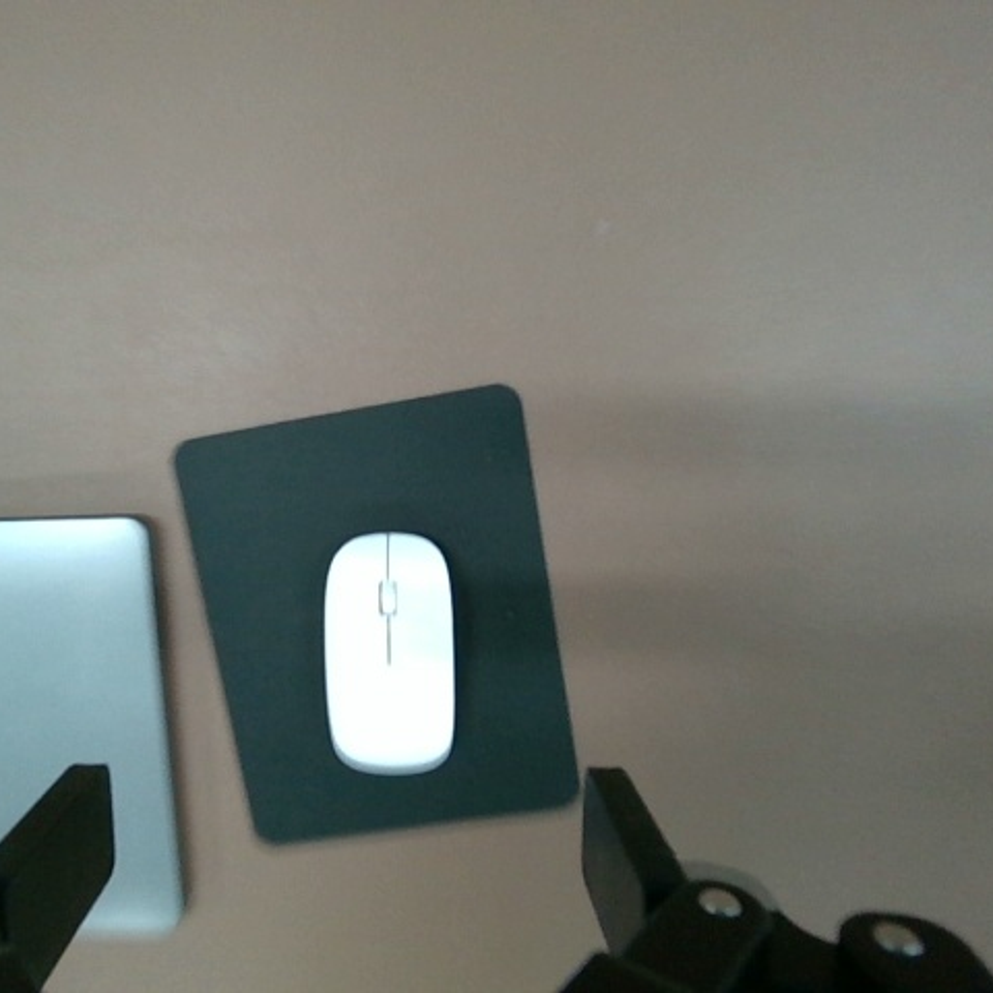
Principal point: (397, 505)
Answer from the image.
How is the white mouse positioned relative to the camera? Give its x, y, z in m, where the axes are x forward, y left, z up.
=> 0.353, 0.004, -0.053
